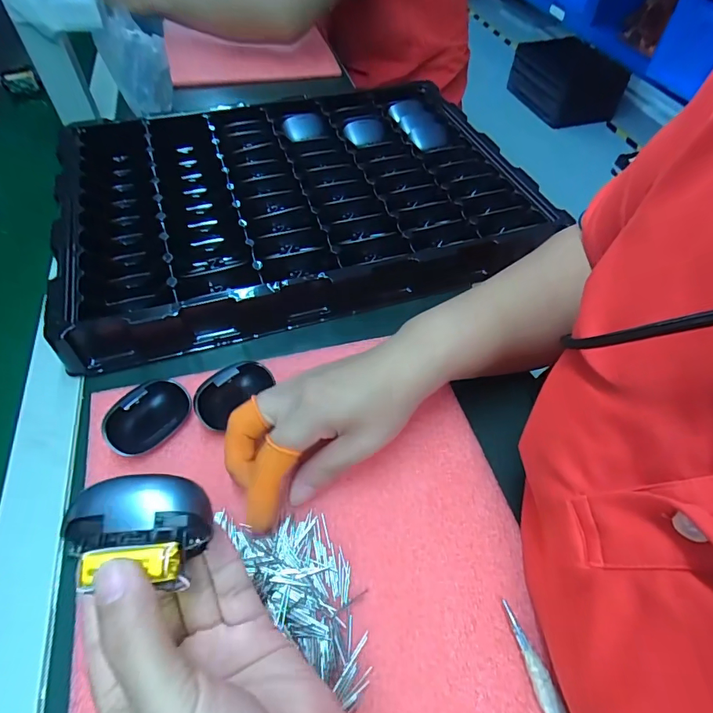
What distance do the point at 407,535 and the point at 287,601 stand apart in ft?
0.264

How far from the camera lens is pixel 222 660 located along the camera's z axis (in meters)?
0.190

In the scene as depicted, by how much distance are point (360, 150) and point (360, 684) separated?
0.491 meters

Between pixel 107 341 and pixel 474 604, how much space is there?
1.046ft

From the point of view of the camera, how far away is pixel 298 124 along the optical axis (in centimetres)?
54.5

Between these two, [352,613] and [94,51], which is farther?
[94,51]

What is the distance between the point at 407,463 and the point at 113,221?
0.378 metres

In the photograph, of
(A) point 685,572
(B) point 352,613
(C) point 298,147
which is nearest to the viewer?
(A) point 685,572

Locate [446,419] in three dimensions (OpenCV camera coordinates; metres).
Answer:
(0.067, 0.047, 0.331)

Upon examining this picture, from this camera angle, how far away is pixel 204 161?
52.3 cm

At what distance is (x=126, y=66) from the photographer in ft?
1.754

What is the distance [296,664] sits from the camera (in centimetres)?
19.4

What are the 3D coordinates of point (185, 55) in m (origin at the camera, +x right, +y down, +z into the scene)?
(-0.308, -0.542, 0.799)

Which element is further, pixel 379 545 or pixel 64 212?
pixel 64 212

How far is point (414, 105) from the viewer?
22.54 inches

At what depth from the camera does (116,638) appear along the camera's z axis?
154 millimetres

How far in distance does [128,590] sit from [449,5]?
1072 millimetres

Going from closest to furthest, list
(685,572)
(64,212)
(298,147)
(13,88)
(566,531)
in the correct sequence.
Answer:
(685,572), (566,531), (64,212), (298,147), (13,88)

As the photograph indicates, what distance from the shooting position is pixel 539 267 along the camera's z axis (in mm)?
336

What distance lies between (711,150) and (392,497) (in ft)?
0.796

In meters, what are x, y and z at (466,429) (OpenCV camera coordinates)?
(0.081, 0.054, 0.326)

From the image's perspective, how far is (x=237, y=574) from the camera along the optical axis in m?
0.209

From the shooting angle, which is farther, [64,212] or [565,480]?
[64,212]
